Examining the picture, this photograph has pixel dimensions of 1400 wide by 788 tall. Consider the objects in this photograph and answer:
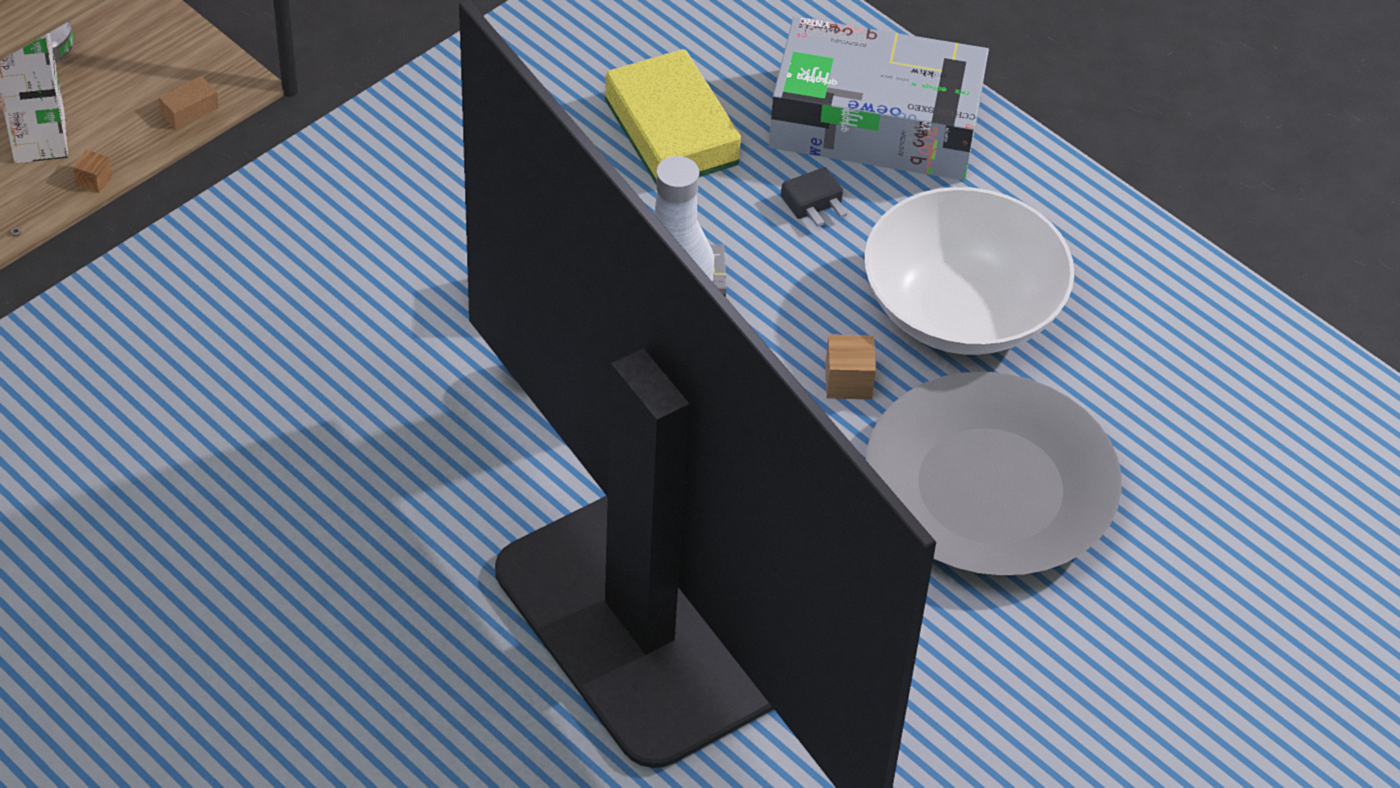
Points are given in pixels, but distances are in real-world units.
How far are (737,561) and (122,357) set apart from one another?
58.7cm

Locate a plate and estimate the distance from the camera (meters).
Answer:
[998,471], 2.175 meters

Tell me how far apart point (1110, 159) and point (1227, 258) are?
117.2 cm

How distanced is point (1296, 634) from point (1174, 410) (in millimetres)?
219

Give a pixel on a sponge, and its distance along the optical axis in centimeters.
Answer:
[672,114], 235.9 centimeters

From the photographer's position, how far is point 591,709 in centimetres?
202.7

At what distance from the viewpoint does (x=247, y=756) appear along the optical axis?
6.541 ft

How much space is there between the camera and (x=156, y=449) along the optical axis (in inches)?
85.06

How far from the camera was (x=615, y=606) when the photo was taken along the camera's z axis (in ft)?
6.762

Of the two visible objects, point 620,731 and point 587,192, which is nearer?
point 587,192

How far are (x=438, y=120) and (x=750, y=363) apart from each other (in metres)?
0.726

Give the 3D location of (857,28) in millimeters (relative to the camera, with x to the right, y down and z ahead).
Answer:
(132, -306, 2393)

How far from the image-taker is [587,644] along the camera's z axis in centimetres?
205.3

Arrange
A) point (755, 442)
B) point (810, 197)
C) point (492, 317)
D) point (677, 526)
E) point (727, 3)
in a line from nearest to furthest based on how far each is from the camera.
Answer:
1. point (755, 442)
2. point (677, 526)
3. point (492, 317)
4. point (810, 197)
5. point (727, 3)

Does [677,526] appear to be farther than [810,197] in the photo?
No

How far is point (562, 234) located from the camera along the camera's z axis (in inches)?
75.63

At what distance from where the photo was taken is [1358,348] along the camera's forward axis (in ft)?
7.461

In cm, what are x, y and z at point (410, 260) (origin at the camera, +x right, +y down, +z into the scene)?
(-23.2, -10.7, 229.1)

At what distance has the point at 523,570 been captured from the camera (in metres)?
2.091
